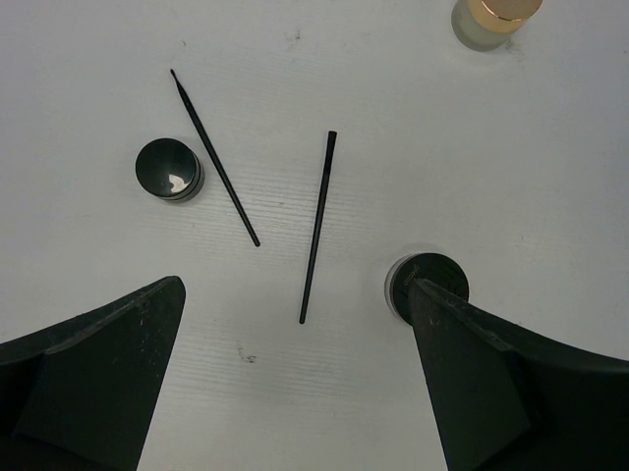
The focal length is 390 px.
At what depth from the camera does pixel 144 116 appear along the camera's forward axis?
1.033 ft

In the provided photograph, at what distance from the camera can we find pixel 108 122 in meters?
0.313

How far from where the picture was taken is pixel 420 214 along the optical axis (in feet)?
1.074

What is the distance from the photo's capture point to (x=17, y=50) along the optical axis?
310 millimetres

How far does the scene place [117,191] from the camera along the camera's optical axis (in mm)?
311

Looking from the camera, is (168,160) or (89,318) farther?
(168,160)

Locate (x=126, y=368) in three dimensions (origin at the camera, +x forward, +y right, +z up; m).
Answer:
(0.105, -0.051, -0.035)

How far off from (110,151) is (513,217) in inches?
13.60

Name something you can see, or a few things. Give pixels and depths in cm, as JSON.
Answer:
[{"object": "tan jar", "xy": [496, 20], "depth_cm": 29.6}]

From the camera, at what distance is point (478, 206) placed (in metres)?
0.331

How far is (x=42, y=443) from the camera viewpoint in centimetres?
7.3

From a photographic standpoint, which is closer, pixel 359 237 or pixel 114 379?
pixel 114 379

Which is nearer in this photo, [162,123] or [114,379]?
[114,379]

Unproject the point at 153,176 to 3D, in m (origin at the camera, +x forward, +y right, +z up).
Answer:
(0.283, -0.116, 0.049)

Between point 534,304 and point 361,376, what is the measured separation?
163 millimetres

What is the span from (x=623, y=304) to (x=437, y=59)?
27.3 cm

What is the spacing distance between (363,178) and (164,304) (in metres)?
0.228

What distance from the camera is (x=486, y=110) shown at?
335 millimetres
